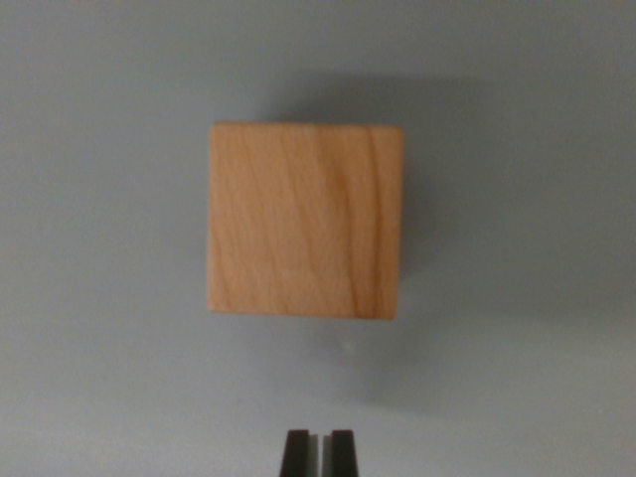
- Before the grasp: does the light wooden cube @ (306, 219) fit within a 0.06 m grip aperture? (yes/no)
- Yes
- Give me the range from the camera to the plain pale grey-blue tabletop @ (99, 378). Roughly is fine.
- 0.18 m
